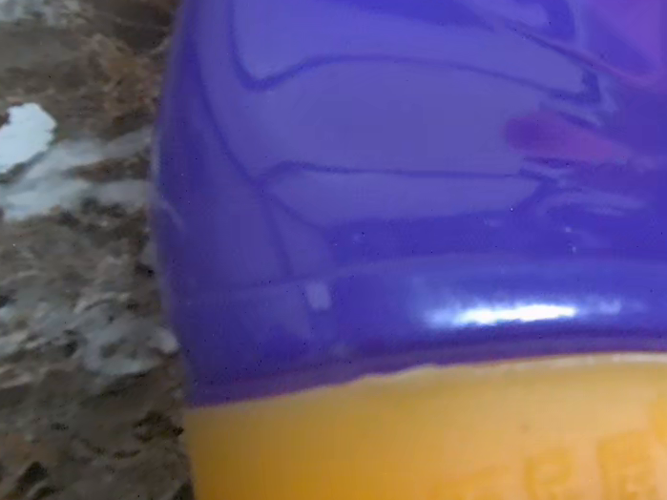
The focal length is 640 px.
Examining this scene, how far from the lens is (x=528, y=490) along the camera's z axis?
6.8cm

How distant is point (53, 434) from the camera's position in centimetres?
11.0

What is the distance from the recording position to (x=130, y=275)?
0.115 meters

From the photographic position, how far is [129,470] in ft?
0.370

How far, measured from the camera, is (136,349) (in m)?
0.115

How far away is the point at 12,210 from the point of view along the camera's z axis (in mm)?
111

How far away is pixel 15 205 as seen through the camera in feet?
0.364

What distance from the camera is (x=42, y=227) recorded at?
11.2 centimetres

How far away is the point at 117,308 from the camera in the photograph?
0.375 ft
